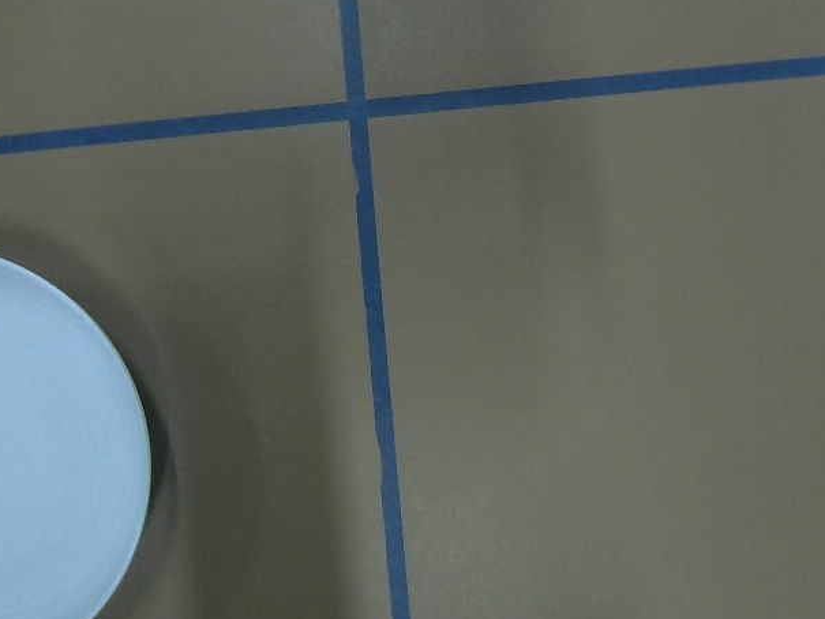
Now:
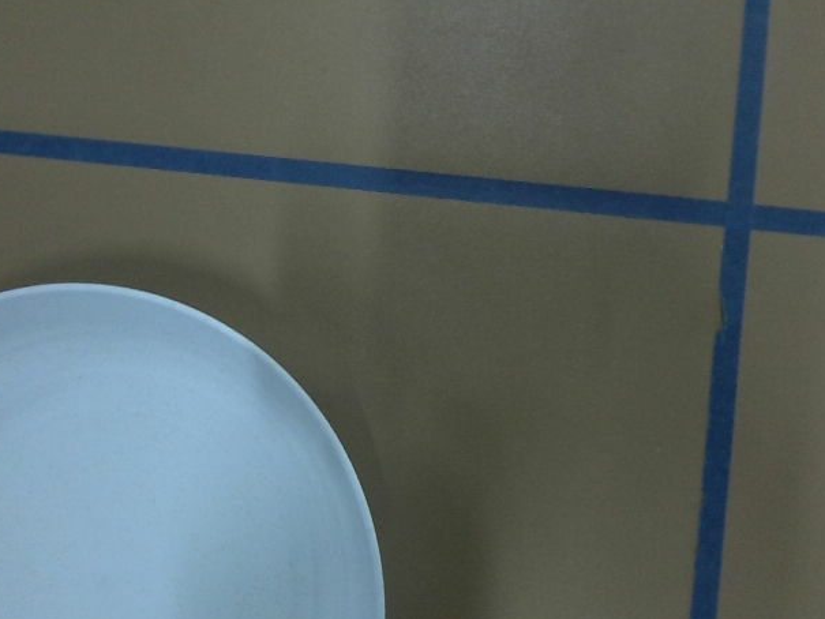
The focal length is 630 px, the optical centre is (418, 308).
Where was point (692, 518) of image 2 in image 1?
[362, 327]
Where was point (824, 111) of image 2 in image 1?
[403, 21]
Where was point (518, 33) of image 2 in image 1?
[177, 6]
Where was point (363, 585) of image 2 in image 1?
[136, 412]
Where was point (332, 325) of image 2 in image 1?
[89, 244]
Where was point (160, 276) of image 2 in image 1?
out of view
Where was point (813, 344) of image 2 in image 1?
[423, 191]
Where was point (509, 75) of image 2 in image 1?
[176, 39]
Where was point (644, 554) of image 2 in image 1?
[334, 357]
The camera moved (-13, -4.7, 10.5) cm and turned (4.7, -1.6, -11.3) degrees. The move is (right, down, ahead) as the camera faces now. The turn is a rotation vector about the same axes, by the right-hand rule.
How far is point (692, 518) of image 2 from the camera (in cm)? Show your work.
Same point in image 1: (362, 327)
Lens distortion: small
Corrected for the turn = (362, 327) rotated by (-4.7, 1.6, 11.3) degrees = (372, 369)
Disparity in x = 372 − 692 = -320 px
Pixels from centre = 372 − 418 = -46 px
Depth = (focal length × move right − pixels from centre × move ahead) / disparity = (630 × (-13) − (-46) × 10.5) / (-320) = (-8190 − (-483)) / (-320) = -7707 / (-320) = 24.1 cm
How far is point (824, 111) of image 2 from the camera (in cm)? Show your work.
Same point in image 1: (403, 21)
Lens distortion: small
Corrected for the turn = (403, 21) rotated by (-4.7, 1.6, 11.3) degrees = (470, 85)
Disparity in x = 470 − 824 = -354 px
Pixels from centre = 470 − 418 = 52 px
Depth = (focal length × move right − pixels from centre × move ahead) / disparity = (630 × (-13) − 52 × 10.5) / (-354) = (-8190 − 546) / (-354) = -8736 / (-354) = 24.7 cm
